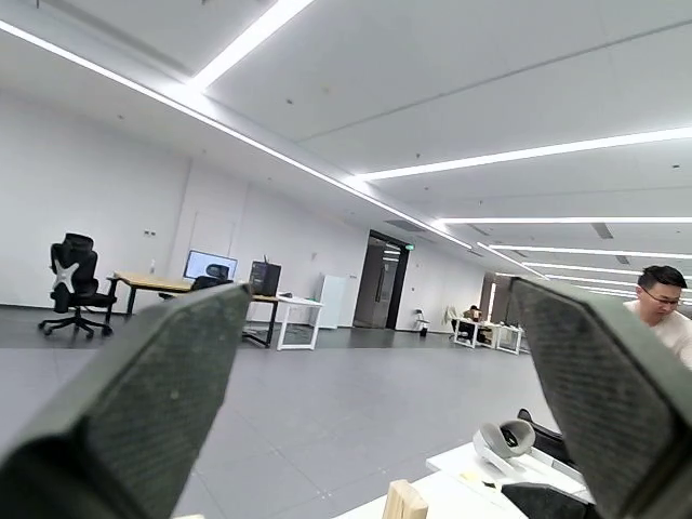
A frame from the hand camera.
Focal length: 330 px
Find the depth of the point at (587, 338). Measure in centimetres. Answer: 6.2 centimetres or so.
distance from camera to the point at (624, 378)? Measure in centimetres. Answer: Roughly 5.5 centimetres.
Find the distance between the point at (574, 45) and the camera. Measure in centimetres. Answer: 185.2 centimetres.
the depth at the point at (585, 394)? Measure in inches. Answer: The point at (585, 394) sits about 2.5 inches away.
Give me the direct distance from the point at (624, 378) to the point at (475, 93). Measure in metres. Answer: Approximately 2.776 metres.
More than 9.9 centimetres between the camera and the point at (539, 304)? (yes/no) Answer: No.
